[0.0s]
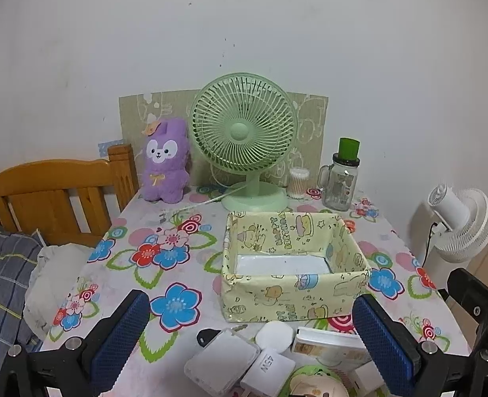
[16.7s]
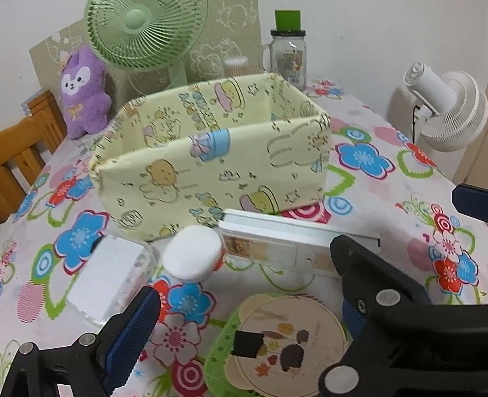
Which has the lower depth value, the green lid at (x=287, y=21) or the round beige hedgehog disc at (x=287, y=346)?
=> The round beige hedgehog disc
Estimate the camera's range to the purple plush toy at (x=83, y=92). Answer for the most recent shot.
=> Approx. 0.419 m
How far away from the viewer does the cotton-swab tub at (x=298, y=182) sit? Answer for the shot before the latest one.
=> Approx. 0.654 m
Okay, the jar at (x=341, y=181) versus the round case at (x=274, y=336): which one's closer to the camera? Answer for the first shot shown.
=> The round case
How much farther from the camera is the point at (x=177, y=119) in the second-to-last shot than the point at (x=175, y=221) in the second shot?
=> 0.425 m
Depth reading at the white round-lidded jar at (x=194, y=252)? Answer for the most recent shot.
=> Approx. 0.194 m
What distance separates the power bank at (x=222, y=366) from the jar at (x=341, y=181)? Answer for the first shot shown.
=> Approx. 0.504 m
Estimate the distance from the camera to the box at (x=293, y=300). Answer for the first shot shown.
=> Approx. 0.289 m
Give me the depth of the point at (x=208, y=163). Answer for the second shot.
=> Approx. 0.176 m
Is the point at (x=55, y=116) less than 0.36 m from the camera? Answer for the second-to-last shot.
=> No
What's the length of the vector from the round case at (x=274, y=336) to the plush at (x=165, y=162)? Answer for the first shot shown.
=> Approx. 0.485 m
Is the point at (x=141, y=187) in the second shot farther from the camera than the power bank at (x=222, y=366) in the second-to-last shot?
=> No
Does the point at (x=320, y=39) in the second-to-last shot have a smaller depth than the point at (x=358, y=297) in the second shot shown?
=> No
